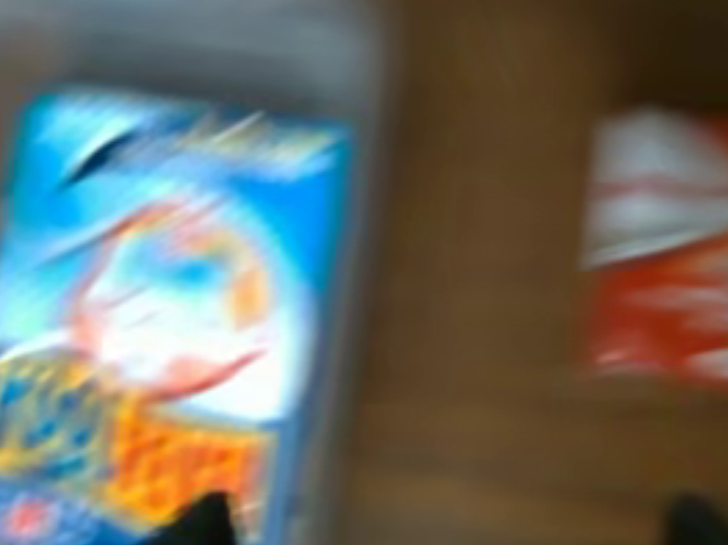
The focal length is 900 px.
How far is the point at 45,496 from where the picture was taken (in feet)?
0.94

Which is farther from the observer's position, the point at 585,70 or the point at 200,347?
the point at 585,70

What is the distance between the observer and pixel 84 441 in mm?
287

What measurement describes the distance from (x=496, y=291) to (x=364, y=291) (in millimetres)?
47

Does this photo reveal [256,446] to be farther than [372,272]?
No

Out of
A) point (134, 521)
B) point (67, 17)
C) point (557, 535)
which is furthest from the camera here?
point (67, 17)

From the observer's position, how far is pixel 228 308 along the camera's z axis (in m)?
0.29

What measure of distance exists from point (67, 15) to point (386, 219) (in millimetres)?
138

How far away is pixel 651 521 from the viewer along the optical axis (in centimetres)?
30.8

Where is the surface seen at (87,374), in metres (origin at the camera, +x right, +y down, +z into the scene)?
(-0.085, 0.031, 0.288)

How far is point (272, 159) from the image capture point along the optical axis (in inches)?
11.54

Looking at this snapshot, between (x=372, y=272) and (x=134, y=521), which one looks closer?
(x=134, y=521)

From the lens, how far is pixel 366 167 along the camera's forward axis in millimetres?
323

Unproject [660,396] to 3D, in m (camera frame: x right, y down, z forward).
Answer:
(0.105, 0.044, 0.311)

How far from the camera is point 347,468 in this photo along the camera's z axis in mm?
315

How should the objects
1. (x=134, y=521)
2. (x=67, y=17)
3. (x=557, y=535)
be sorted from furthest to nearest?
(x=67, y=17) > (x=557, y=535) > (x=134, y=521)

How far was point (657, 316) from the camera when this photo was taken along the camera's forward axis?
0.912ft

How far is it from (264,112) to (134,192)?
0.06 metres

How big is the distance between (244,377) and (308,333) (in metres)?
0.02

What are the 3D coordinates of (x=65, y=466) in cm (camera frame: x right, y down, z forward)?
(-9.0, 5.9, 28.6)

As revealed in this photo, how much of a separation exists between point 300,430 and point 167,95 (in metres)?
0.13

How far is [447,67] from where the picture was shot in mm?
324

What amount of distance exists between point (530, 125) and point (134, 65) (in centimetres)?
14.4
